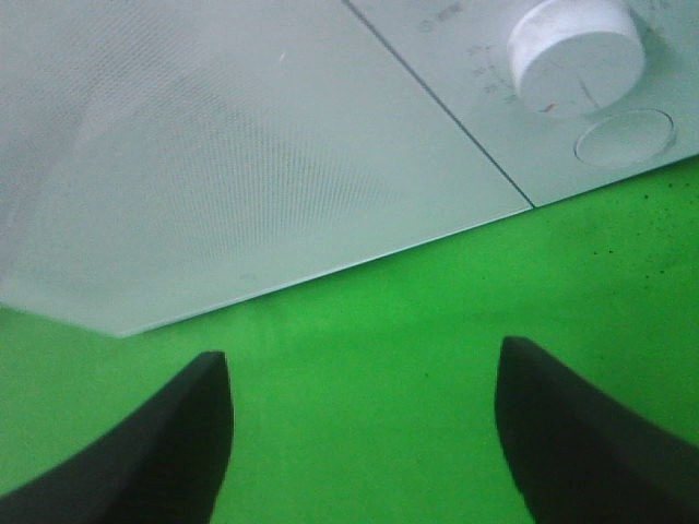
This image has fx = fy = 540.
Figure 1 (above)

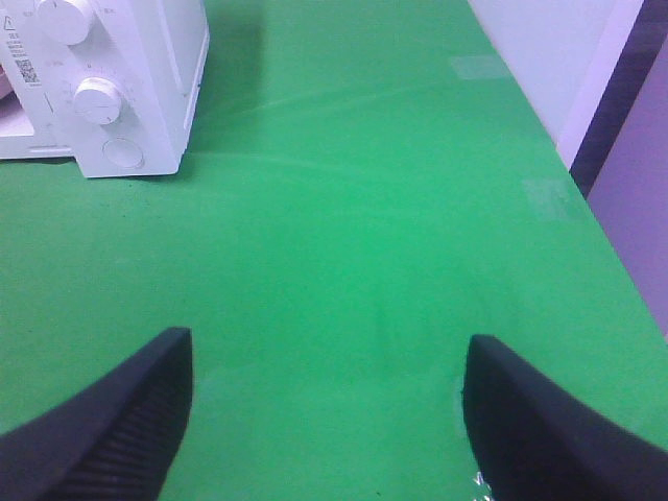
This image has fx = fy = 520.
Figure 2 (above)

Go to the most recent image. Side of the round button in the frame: left.
